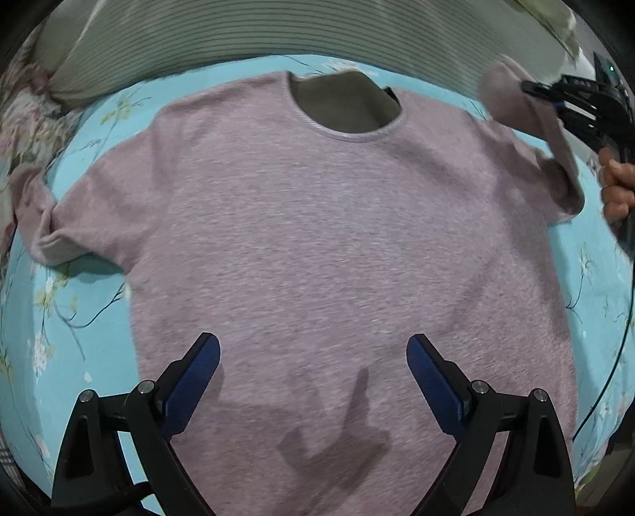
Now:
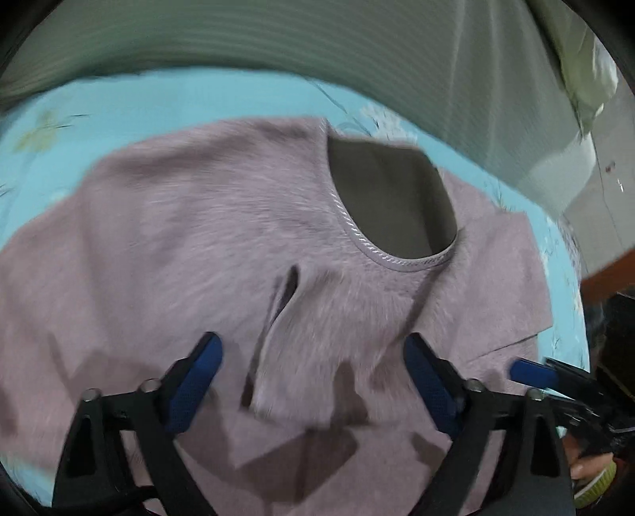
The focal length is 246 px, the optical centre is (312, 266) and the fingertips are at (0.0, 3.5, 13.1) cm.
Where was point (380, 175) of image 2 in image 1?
[329, 92]
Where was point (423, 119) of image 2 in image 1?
[381, 61]
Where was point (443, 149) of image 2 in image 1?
[405, 78]
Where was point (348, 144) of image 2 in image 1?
[306, 81]
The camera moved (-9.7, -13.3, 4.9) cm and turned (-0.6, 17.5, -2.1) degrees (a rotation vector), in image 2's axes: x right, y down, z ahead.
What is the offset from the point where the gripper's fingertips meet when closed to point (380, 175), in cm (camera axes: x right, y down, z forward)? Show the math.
Match in image 1: (329, 92)
Lens distortion: large, but it has little effect on this depth
Without the rotation = (329, 92) rotated by (0.6, -17.5, 2.1) degrees = (259, 84)
Parallax in x = 259 − 380 = -121 px
Pixels from centre = 259 − 312 = -53 px
Depth = (focal length × move right − pixels from centre × move ahead) / parallax = (246 × (-9.7) − (-53) × 4.9) / (-121) = (-2386.2 − (-259.7)) / (-121) = -2126.5 / (-121) = 17.6 cm
Right of the camera ≈ 5.2 cm
Down from the camera ≈ -7.1 cm
From the fingertips = (right, down, depth) − fingertips = (5.2, -7.1, 17.6) − (0.0, 3.5, 13.1) = (5.2, -10.6, 4.5) cm
Is that point where the fingertips would close? no
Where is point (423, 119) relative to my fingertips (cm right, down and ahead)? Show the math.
Match in image 1: (381, 61)
Lens distortion: large, but it has little effect on this depth
Without the rotation = (381, 61) rotated by (0.6, -17.5, 2.1) degrees = (312, 66)
Parallax in x = 312 − 423 = -111 px
Pixels from centre = 312 − 312 = 0 px
Depth = (focal length × move right − pixels from centre × move ahead) / parallax = (246 × (-9.7) − 0 × 4.9) / (-111) = (-2386.2 − 0) / (-111) = -2386.2 / (-111) = 21.5 cm
Right of the camera ≈ 12.2 cm
Down from the camera ≈ -16.2 cm
From the fingertips = (right, down, depth) − fingertips = (12.2, -16.2, 21.5) − (0.0, 3.5, 13.1) = (12.2, -19.7, 8.4) cm
Is that point where the fingertips would close? no
